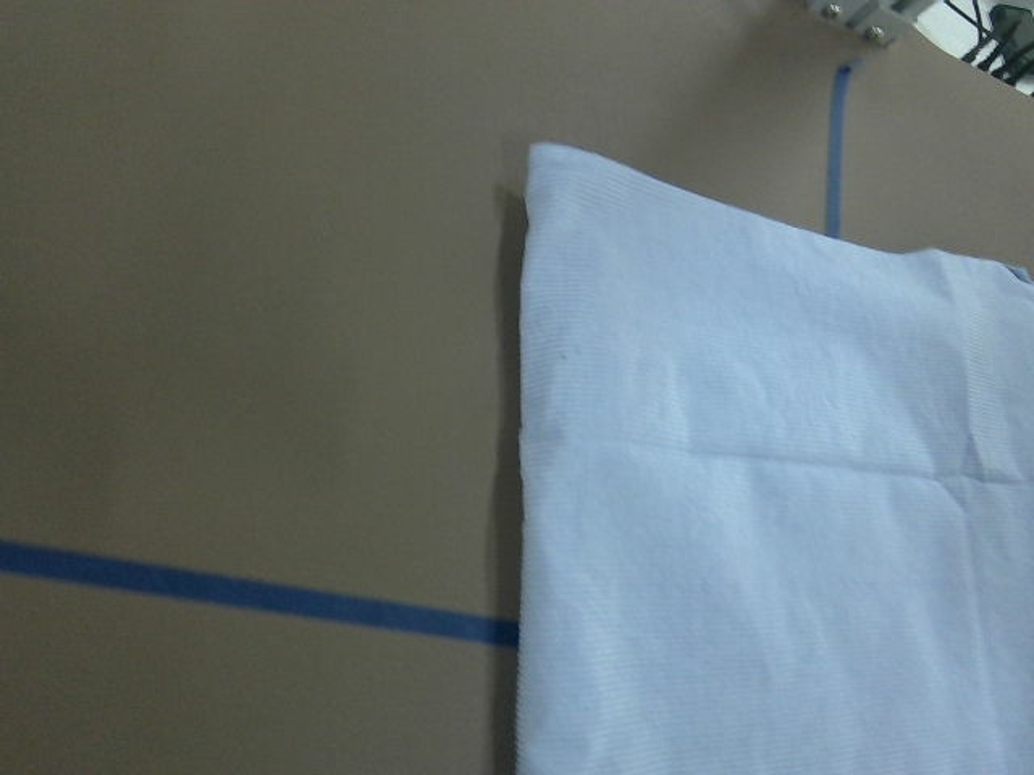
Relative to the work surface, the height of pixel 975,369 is 0 centimeters.
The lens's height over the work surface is 28 centimeters.
